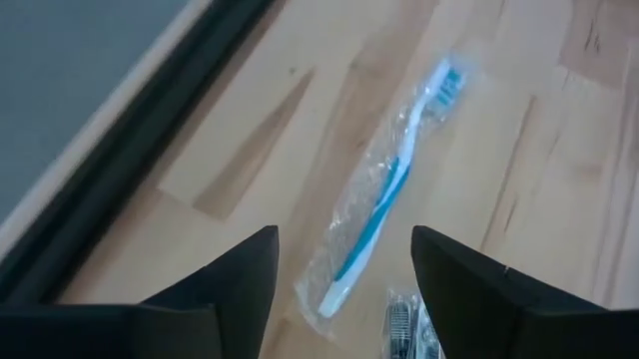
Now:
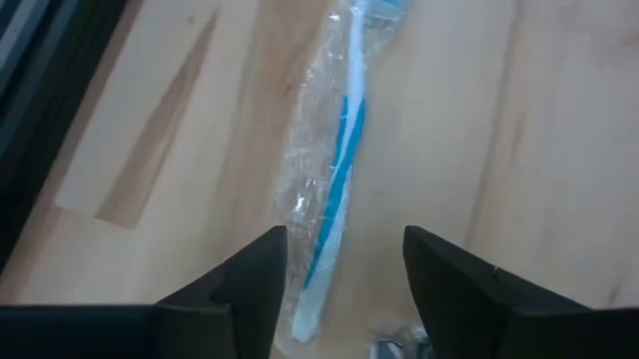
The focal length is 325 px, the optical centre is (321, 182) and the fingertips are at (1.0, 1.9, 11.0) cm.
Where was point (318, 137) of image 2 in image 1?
[371, 183]
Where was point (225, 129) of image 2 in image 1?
[305, 162]
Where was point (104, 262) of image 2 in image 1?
[194, 243]
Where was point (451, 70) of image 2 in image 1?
[475, 160]
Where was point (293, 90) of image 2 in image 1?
[363, 145]
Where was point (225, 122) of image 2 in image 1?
[306, 156]
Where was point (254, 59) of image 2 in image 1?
[337, 114]
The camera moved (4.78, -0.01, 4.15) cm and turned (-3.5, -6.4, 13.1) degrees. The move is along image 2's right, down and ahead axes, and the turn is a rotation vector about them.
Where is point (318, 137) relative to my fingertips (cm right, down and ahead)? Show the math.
Same point in image 1: (371, 183)
Lens distortion: small
With the camera's turn undone = (371, 183) rotated by (3.5, 6.4, -13.1) degrees = (405, 147)
Parallax in x = 405 − 318 = 87 px
Pixels from centre = 405 − 321 = 84 px
Depth = (focal length × move right − pixels from centre × move ahead) ÷ parallax = (325 × 4.78 − 84 × 4.15) ÷ 87 = (1553.5 − 348.6) ÷ 87 = 1204.9 ÷ 87 = 13.8 cm
Right of the camera = (x − centre x) × depth ÷ focal length = (318 − 321) × 13.8 ÷ 325 = -0.1 cm
Down from the camera = (y − centre y) × depth ÷ focal length = (137 − 182) × 13.8 ÷ 325 = -1.9 cm
From the fingertips = (right, down, depth) − fingertips = (-0.1, -1.9, 13.8) − (1.0, 1.9, 11.0) = (-1.1, -3.8, 2.8) cm
Between the fingers? no
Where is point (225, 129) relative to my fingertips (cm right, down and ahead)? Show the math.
Same point in image 1: (305, 162)
Lens distortion: small
With the camera's turn undone = (305, 162) rotated by (3.5, 6.4, -13.1) degrees = (335, 142)
Parallax in x = 335 − 225 = 110 px
Pixels from centre = 335 − 321 = 14 px
Depth = (focal length × move right − pixels from centre × move ahead) ÷ parallax = (325 × 4.78 − 14 × 4.15) ÷ 110 = (1553.5 − 58.1) ÷ 110 = 1495.4 ÷ 110 = 13.6 cm
Right of the camera = (x − centre x) × depth ÷ focal length = (225 − 321) × 13.6 ÷ 325 = -4.0 cm
Down from the camera = (y − centre y) × depth ÷ focal length = (129 − 182) × 13.6 ÷ 325 = -2.2 cm
From the fingertips = (right, down, depth) − fingertips = (-4.0, -2.2, 13.6) − (1.0, 1.9, 11.0) = (-5.0, -4.1, 2.6) cm
Between the fingers? no
